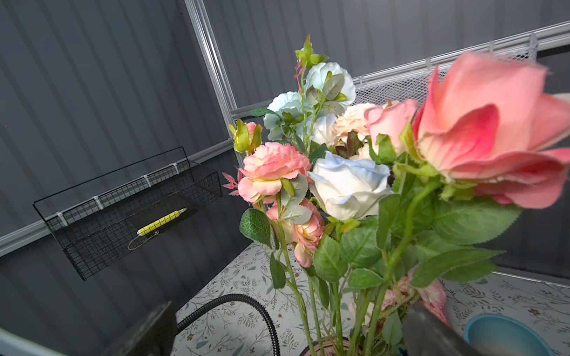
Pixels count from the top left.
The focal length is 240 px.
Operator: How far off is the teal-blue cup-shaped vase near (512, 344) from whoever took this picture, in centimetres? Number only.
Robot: 24.9
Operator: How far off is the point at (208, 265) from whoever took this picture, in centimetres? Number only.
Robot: 88.8
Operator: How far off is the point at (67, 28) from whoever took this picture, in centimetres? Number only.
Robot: 60.6
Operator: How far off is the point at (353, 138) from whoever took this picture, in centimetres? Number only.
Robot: 26.9
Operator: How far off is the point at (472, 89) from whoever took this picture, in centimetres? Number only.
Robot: 10.0
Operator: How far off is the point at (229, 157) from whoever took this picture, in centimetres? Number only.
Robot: 96.7
